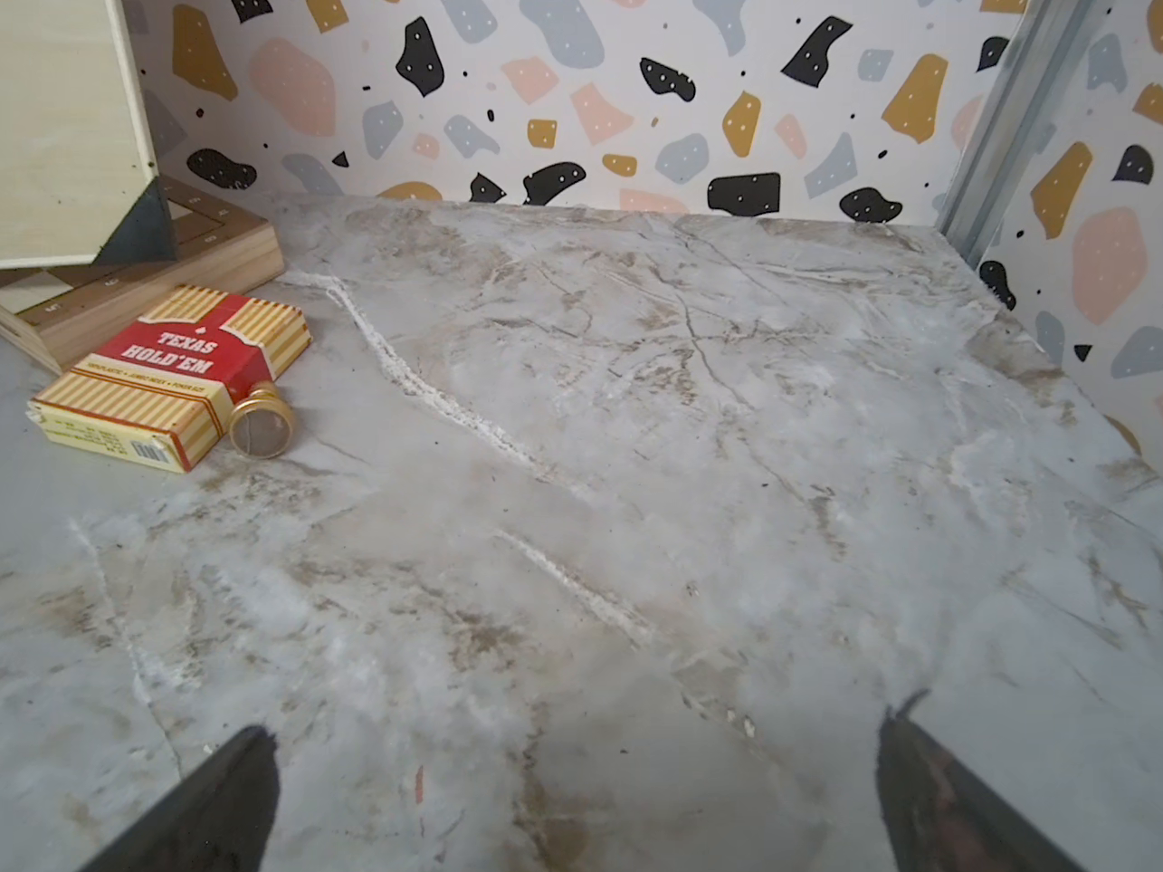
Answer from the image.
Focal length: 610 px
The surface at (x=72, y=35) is 12.3 centimeters above the table.
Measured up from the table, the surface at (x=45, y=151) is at 8.8 centimeters.
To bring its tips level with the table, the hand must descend 8.7 centimeters.
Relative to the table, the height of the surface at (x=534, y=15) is 10.7 centimeters.
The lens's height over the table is 18.8 centimeters.
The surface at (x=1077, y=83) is 9.9 centimeters above the table.
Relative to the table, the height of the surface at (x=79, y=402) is 1.9 centimeters.
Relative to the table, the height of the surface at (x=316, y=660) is 0.0 centimeters.
